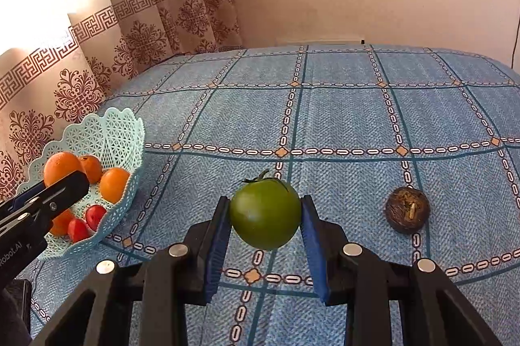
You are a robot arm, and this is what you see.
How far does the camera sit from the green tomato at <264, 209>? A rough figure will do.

Roughly 4 inches.

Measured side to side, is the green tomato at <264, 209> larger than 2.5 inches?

No.

